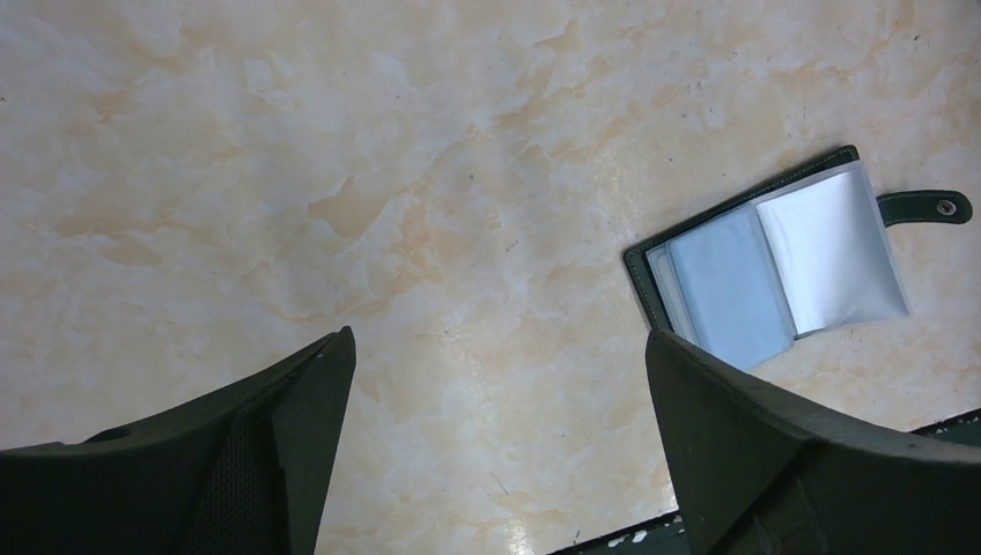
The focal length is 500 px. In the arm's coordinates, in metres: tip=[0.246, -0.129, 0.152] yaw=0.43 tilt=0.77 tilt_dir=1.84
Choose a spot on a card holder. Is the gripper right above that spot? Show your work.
Card holder: pixel (771, 271)
Going straight down, the gripper lands at: (462, 285)
Error right in the image ~ 0.187 m
Error up in the image ~ 0.007 m
Image right, in the arm's axes = (cos(yaw), sin(yaw)) = (cos(0.43), sin(0.43)) = (0.909, 0.417)
Image up, in the arm's axes = (-sin(yaw), cos(yaw)) = (-0.417, 0.909)
Move = error right * image right + error up * image up = 0.187 * (0.909, 0.417) + 0.007 * (-0.417, 0.909) = (0.167, 0.084) m
Target = tip + move = (0.246, -0.129) + (0.167, 0.084) = (0.413, -0.045) m
Length of the move = sqrt(0.167**2 + 0.084**2) = 0.187 m
Lined up (within 0.02 m)? 0.187 >= 0.02, so no
